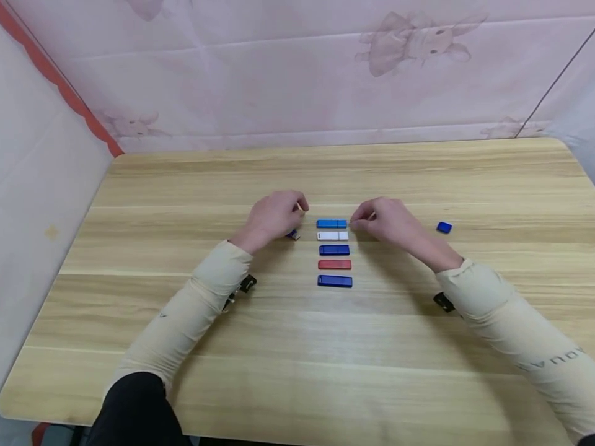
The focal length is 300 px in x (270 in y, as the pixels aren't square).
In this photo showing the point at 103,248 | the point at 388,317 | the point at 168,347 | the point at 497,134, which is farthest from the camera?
the point at 497,134

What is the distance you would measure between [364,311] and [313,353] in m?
0.11

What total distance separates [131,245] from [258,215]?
0.31m

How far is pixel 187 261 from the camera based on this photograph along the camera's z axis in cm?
55.2

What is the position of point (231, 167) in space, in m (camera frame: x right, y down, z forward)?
(-0.149, -0.141, 0.665)

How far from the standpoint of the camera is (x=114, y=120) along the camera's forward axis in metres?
0.63

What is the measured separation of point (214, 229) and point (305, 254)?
0.616ft

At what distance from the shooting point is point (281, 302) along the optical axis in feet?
1.62

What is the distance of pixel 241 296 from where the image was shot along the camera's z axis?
0.50 m

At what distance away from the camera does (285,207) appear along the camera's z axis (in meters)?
0.45

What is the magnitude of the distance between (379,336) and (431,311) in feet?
0.30

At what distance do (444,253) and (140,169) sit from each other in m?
0.63

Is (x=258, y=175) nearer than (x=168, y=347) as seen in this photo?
No

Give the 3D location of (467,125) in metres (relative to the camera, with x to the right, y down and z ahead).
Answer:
(0.353, -0.226, 0.664)

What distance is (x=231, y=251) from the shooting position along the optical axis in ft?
1.30

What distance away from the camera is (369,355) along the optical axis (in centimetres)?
44.7

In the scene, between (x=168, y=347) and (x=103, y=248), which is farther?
(x=103, y=248)

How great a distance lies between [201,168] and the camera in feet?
2.16

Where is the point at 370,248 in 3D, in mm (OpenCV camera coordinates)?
(126, 50, 538)

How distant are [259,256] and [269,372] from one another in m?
0.21

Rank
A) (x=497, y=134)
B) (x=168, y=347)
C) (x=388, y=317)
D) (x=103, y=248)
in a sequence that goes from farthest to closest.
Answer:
(x=497, y=134) > (x=103, y=248) > (x=388, y=317) > (x=168, y=347)

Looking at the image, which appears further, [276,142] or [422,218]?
[276,142]

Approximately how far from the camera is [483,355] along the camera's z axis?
44.6cm
